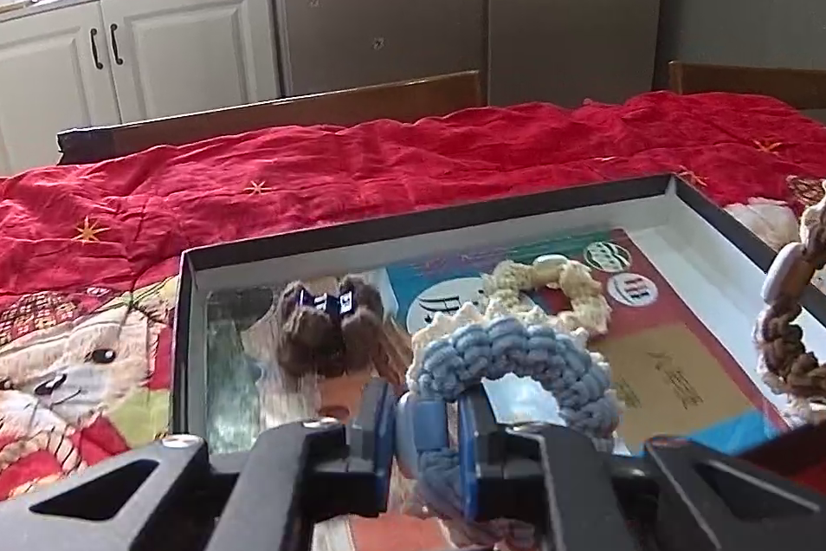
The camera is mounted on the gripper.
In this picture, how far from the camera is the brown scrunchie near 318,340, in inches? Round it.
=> Somewhere near 12in.
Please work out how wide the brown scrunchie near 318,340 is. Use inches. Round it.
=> 2in or so.
